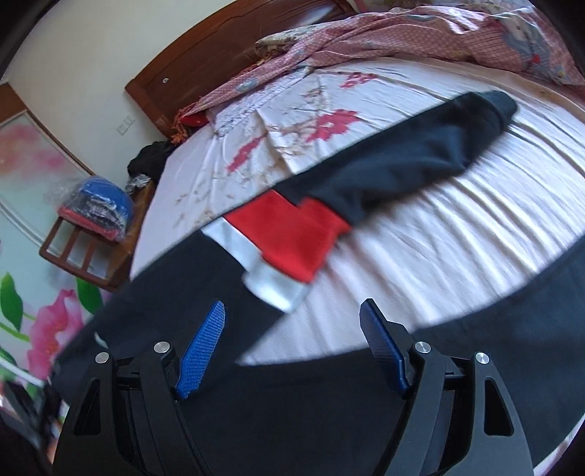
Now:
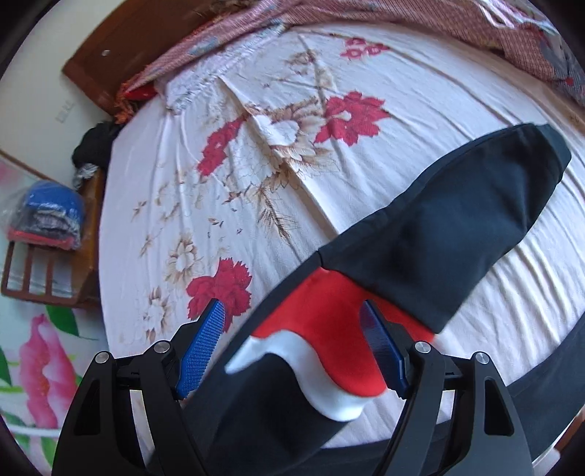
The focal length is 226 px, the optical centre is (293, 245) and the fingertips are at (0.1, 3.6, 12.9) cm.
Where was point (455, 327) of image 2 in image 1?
[385, 242]
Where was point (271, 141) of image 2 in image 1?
[276, 144]
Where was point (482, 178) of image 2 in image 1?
[416, 140]
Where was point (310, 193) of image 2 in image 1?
[290, 169]
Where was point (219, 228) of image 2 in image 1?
[232, 200]
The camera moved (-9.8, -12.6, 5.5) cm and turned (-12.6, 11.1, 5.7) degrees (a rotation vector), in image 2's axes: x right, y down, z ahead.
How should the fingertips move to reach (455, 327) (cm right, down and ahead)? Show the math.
Same point in image 1: (385, 242)
Lens distortion: too large to triangulate
Depth by eye ≈ 15.3 cm
Right of the camera ≈ 14.5 cm
Down from the camera ≈ 7.3 cm
Offset = (right, down, depth) - fingertips = (14.5, 7.3, 15.3) - (0.1, 3.6, 12.9) = (14.4, 3.7, 2.4) cm
Is that point where the fingertips would close? no
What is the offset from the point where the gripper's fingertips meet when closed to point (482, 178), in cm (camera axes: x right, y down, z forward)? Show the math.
Same point in image 1: (416, 140)
Lens distortion: too large to triangulate
Depth by eye ≈ 15.8 cm
Right of the camera ≈ 18.7 cm
Down from the camera ≈ -6.7 cm
Offset = (right, down, depth) - fingertips = (18.7, -6.7, 15.8) - (0.1, 3.6, 12.9) = (18.6, -10.3, 2.9) cm
Is that point where the fingertips would close? no
